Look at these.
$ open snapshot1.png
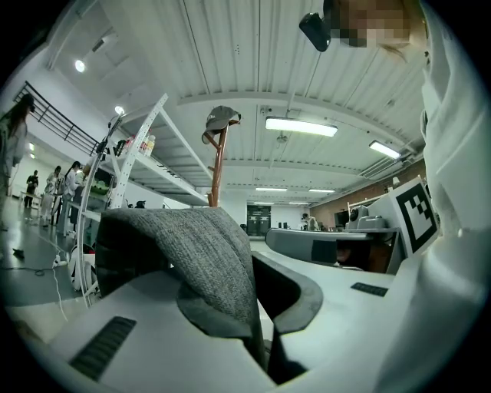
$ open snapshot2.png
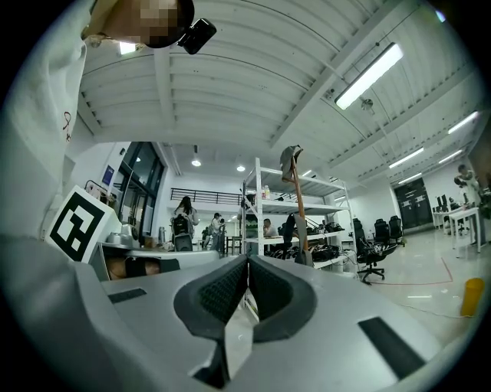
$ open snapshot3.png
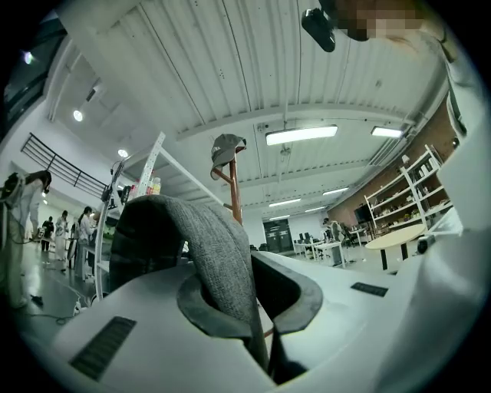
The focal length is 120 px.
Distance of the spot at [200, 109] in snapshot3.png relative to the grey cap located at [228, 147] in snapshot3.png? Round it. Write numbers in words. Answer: Five feet
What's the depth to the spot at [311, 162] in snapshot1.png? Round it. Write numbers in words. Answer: Ten feet
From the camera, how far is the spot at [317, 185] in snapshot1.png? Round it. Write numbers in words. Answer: Fifteen feet
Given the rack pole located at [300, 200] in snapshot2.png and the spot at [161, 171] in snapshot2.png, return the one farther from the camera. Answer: The spot at [161, 171] in snapshot2.png
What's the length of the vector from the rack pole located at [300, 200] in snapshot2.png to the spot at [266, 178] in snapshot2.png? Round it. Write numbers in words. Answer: Three feet
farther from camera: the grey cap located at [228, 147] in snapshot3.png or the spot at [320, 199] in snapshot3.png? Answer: The spot at [320, 199] in snapshot3.png
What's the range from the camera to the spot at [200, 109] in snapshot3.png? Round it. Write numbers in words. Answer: Four feet
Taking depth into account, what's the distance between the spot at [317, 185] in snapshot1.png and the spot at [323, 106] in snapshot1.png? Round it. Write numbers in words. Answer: Thirteen feet
